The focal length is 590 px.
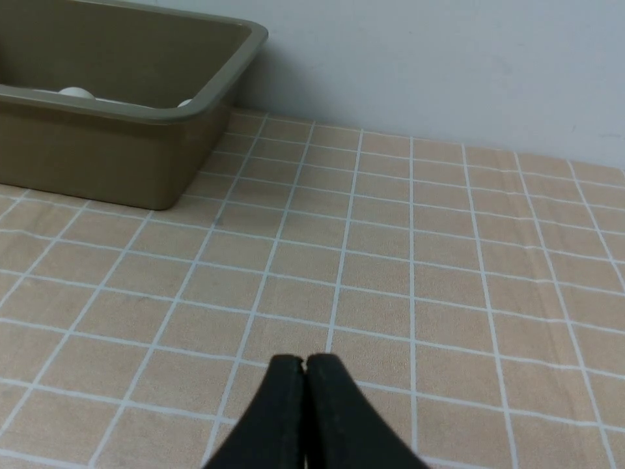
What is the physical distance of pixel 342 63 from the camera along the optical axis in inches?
22.09

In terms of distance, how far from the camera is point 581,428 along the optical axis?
1.020ft

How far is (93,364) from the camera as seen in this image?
0.310m

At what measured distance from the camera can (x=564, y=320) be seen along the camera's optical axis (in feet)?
1.251

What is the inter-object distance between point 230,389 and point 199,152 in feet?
0.709

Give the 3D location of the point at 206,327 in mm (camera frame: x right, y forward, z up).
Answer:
(-62, 342, -54)

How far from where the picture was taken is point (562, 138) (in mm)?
566

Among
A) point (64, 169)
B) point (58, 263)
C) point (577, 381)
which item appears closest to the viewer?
point (577, 381)

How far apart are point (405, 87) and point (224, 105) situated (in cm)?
17.6

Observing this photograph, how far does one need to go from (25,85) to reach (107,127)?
0.884 ft

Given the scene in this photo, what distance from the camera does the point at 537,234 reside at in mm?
462

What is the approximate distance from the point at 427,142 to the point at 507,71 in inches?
3.63

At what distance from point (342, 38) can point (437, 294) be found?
0.276 meters

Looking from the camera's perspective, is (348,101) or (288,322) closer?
(288,322)

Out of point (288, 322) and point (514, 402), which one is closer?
point (514, 402)

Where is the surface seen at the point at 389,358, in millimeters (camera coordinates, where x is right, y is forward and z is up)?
(44, 336, -70)

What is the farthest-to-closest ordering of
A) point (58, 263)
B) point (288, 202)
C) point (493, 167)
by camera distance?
point (493, 167) → point (288, 202) → point (58, 263)

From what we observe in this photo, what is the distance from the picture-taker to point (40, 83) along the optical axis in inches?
22.74

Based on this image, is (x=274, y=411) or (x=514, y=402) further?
(x=514, y=402)

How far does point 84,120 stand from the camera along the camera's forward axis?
1.225ft

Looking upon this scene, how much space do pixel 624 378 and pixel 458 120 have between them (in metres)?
0.299

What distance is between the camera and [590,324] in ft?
1.248

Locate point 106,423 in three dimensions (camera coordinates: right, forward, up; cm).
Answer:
(-10.0, 28.1, -9.1)
